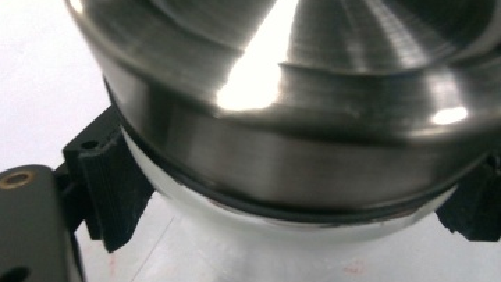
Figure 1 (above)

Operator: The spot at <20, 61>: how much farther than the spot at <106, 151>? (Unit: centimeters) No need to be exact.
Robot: About 20cm
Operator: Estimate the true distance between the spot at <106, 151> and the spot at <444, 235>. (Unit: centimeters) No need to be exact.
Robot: About 21cm
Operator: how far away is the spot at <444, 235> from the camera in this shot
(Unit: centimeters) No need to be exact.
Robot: About 19cm
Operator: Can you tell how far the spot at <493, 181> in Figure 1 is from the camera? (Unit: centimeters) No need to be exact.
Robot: About 7cm
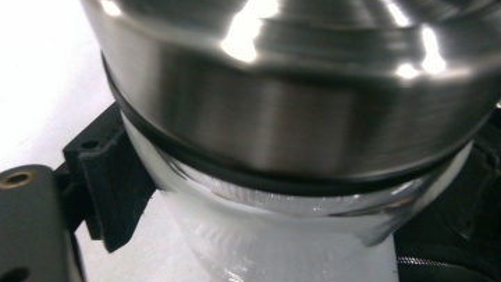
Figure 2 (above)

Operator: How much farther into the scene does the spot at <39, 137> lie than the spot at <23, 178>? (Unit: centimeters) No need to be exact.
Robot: About 14cm
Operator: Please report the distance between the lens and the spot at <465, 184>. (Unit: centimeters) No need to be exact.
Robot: About 8cm
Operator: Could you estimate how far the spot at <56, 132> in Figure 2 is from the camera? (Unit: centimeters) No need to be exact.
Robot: About 22cm
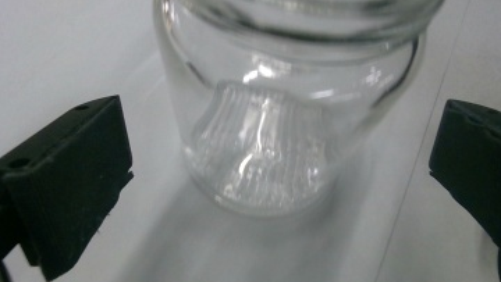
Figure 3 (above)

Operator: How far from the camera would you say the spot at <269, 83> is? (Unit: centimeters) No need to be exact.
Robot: About 17cm
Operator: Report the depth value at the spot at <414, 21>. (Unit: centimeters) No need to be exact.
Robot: About 21cm
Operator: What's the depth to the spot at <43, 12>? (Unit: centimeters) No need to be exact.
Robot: About 18cm
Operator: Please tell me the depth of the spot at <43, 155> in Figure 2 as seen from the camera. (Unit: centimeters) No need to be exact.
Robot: About 21cm
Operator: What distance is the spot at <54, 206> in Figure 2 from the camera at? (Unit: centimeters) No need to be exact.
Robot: About 6cm
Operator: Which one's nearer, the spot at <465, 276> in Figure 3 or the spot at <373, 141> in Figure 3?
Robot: The spot at <465, 276> in Figure 3
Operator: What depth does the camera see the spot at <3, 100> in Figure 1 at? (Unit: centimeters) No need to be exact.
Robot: About 25cm
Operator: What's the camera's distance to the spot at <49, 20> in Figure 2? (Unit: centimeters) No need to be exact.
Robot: About 29cm
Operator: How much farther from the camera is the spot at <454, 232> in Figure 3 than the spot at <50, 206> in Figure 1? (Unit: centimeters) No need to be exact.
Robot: 7cm
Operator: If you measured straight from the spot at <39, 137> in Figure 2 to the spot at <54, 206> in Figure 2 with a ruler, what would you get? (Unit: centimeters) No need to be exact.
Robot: About 19cm
